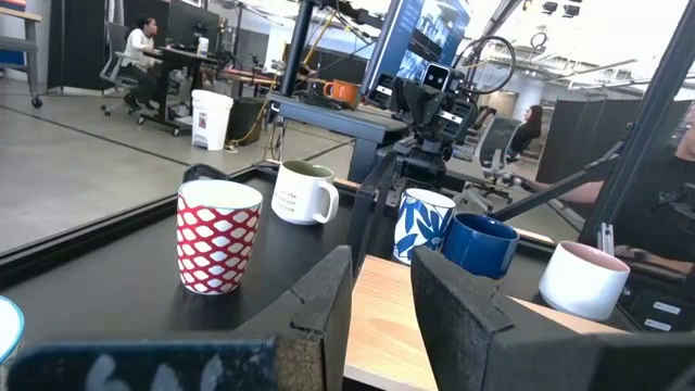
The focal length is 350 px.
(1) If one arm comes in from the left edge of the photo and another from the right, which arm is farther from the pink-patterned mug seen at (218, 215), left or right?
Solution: right
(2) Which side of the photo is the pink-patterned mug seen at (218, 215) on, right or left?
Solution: left
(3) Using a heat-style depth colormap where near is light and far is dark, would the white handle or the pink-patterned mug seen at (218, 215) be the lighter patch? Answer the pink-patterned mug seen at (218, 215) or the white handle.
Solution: the pink-patterned mug
